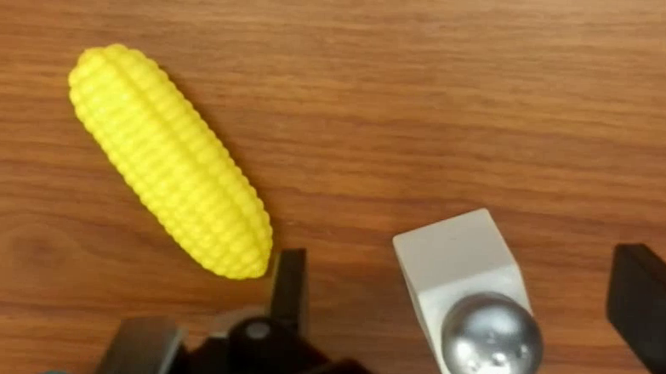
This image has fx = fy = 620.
> Estimate the camera's range to the yellow corn cob. Answer "absent" if you can't see it.
approximately 0.201 meters
